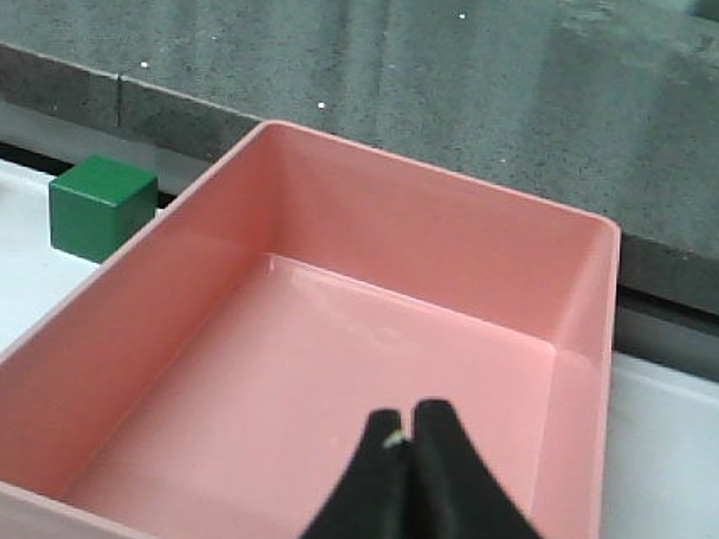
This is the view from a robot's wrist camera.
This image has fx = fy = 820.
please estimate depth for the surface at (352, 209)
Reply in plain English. The depth of the surface at (352, 209) is 54.5 cm.
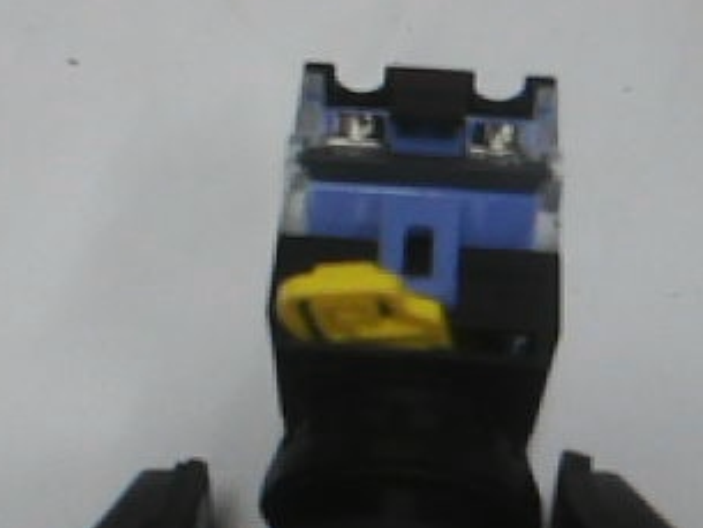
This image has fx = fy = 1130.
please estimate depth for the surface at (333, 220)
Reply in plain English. The depth of the surface at (333, 220) is 11.4 cm.
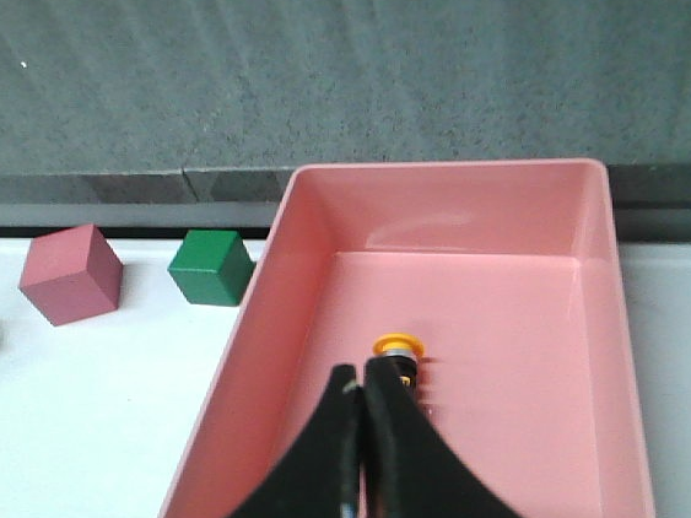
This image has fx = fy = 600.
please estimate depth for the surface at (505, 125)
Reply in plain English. The depth of the surface at (505, 125) is 49.9 cm.
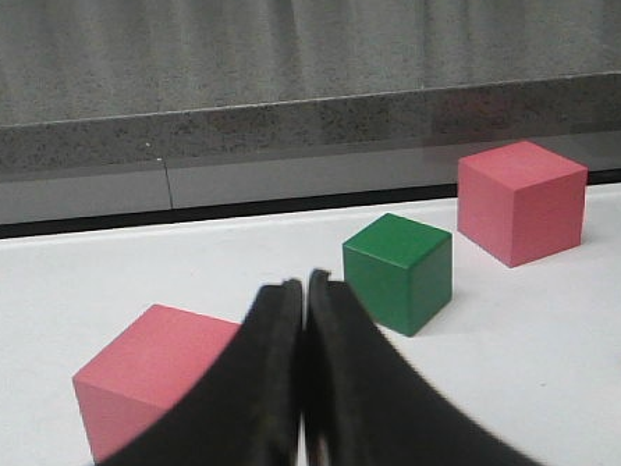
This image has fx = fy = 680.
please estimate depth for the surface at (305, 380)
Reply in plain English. The depth of the surface at (305, 380) is 11.1 cm.
